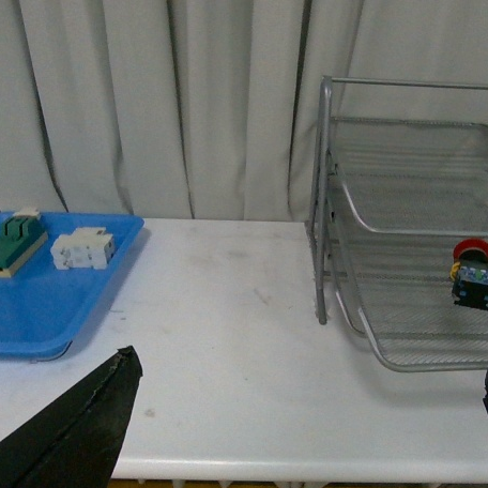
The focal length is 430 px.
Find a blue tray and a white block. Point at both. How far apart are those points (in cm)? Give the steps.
Blue tray: pixel (20, 301), depth ~ 54.0 cm
White block: pixel (84, 248), depth ~ 58.3 cm
Difference across the image ~ 9.3 cm
Depth difference = 58.3 - 54.0 = 4.3 cm
Distance = sqrt(difference across the image**2 + depth difference**2) = sqrt(9.3**2 + 4.3**2) = 10.2 cm
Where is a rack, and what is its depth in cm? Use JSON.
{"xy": [440, 172], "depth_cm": 68.0}
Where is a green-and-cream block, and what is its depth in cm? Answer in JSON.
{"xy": [9, 244], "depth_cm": 60.6}
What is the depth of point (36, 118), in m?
0.65
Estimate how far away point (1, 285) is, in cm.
56.9
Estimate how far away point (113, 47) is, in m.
0.58
